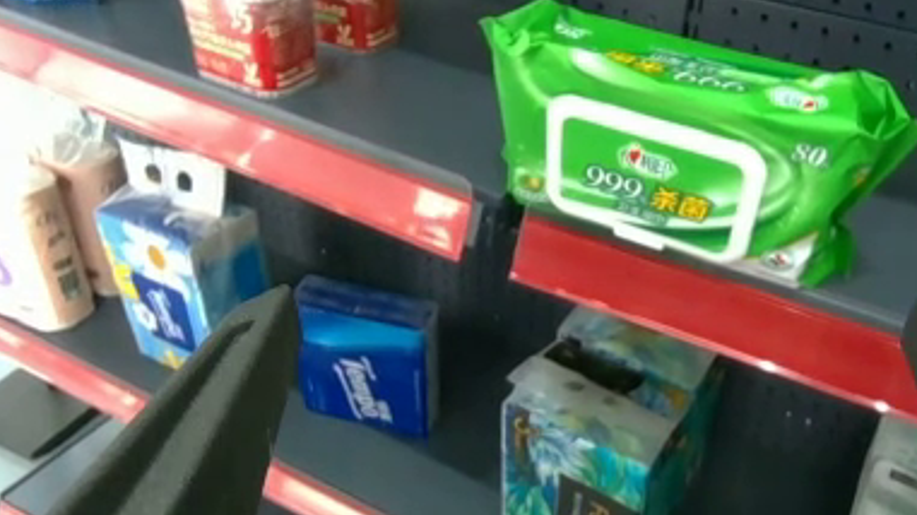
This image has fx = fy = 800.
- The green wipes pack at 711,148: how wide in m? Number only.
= 0.104
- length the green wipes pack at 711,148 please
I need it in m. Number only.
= 0.190
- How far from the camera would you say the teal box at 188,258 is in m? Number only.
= 0.799
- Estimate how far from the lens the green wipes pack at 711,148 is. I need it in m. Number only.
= 0.371
